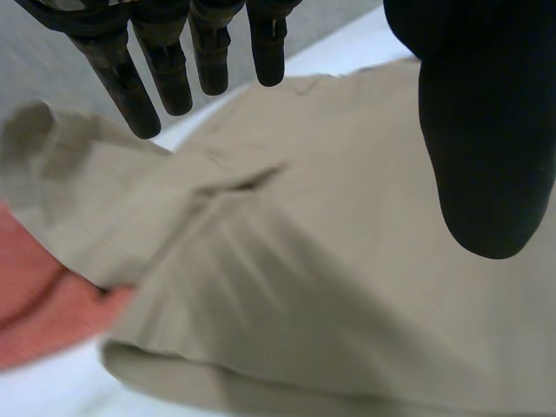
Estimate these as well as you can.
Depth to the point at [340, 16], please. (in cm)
82.1 centimetres.
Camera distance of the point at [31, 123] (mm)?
Somewhere near 327 millimetres.
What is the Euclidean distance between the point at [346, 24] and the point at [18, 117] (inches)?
Around 29.8 inches.
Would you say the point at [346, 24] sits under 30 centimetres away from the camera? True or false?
False
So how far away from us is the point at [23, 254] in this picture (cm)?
About 34.3 centimetres from the camera.
